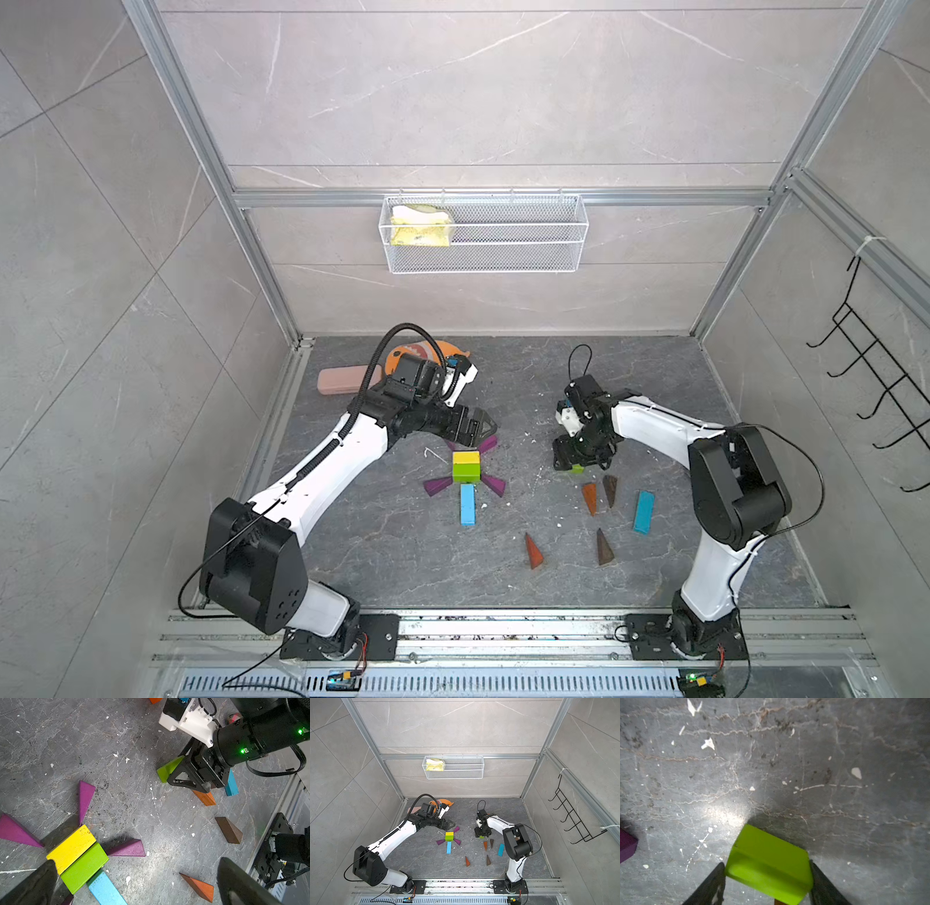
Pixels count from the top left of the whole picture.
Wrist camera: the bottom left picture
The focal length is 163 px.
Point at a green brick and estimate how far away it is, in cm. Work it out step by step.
Location: (83, 866)
Edges: (77, 859), (92, 876)
Size in pixels = √((92 - 77)² + (876 - 859)²) = 23 px
Real size ≈ 3.0 cm
Depth = focal length × real size / size in pixels = 163 × 3.0 / 23 = 21.3 cm
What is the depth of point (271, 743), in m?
0.200
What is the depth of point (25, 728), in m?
0.258
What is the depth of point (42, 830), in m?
0.236
